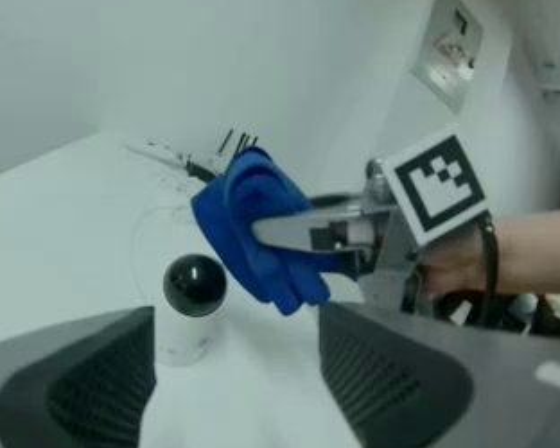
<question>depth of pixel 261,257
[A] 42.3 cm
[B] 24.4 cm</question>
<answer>[B]</answer>
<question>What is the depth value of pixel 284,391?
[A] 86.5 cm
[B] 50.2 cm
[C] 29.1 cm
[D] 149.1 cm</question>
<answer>[C]</answer>
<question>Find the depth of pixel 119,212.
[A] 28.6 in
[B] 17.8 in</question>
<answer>[B]</answer>
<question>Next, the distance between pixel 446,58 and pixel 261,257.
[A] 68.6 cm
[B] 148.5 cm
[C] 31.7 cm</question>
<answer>[B]</answer>
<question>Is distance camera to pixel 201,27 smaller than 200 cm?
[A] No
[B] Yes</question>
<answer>[B]</answer>
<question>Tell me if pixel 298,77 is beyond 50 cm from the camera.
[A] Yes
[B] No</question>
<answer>[A]</answer>
